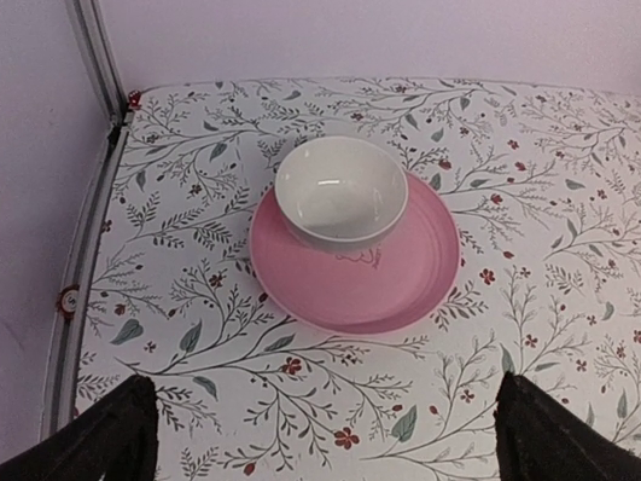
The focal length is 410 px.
Prompt: Going by the picture alone, is the pink saucer near column 426, row 261 up or down from the white cup near column 341, row 186? One word. Format: JSON
Response: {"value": "down"}

Prompt: Considering only the image, should the pink saucer near column 426, row 261 be slid left or right to align with the gripper? Format: JSON
Response: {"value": "left"}

Prompt: As seen in the picture, which way should the gripper move horizontally to make room between itself and the white cup near column 341, row 186? Format: JSON
Response: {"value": "left"}

